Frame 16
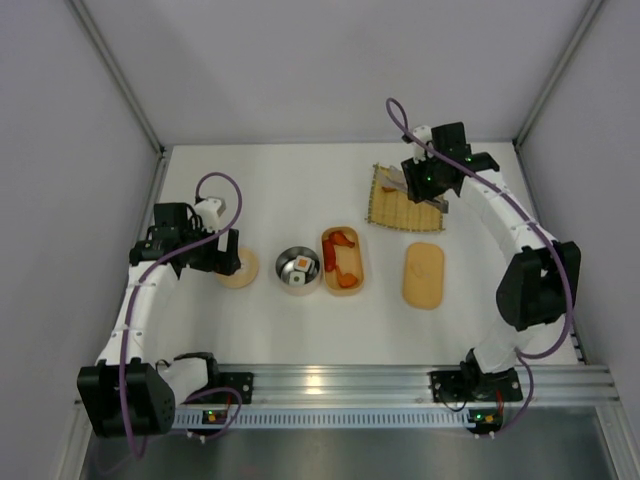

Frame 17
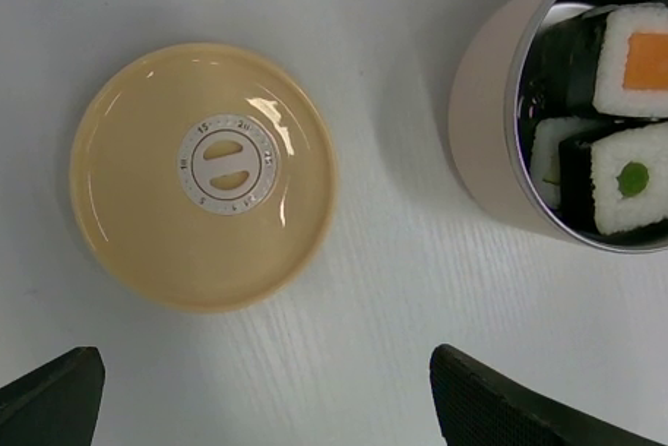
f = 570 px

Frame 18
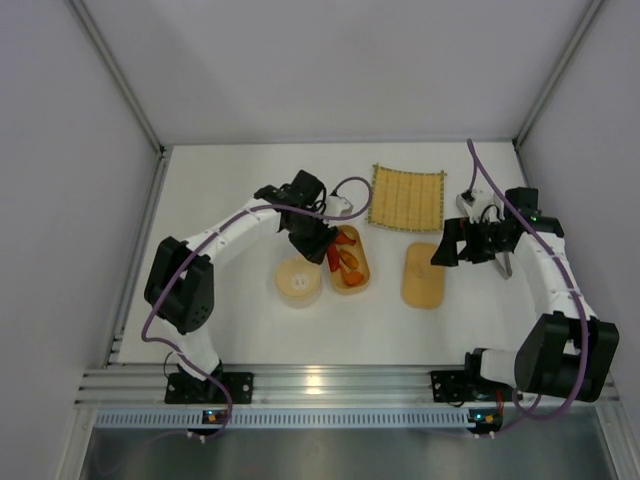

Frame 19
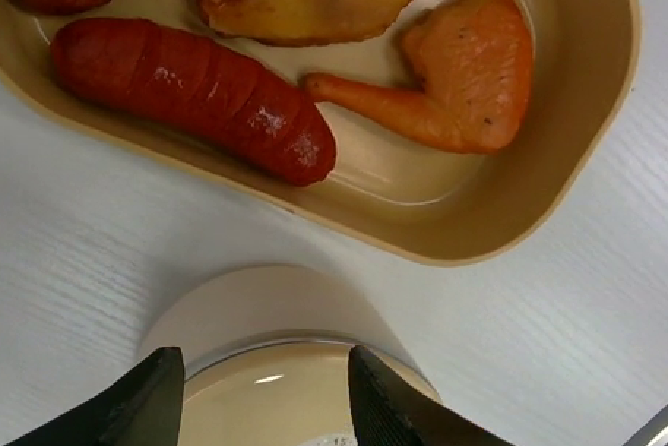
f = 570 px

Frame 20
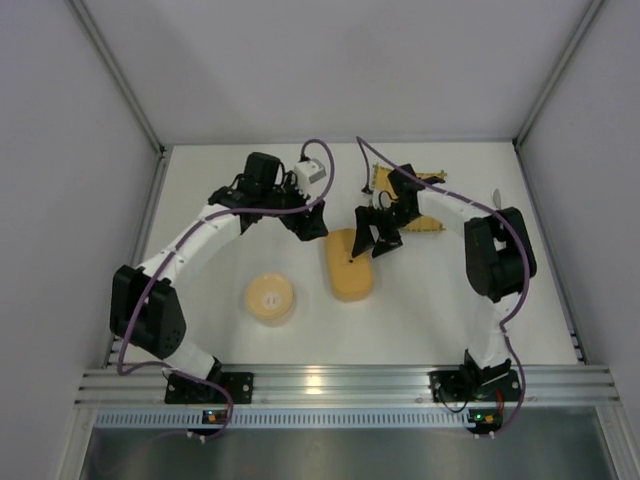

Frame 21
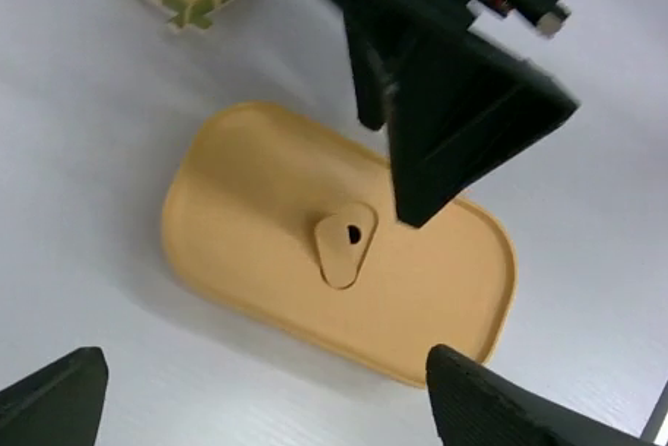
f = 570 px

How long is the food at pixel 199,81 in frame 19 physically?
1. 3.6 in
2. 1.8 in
1. 3.6 in
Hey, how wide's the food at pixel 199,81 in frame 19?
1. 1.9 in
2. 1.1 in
2. 1.1 in
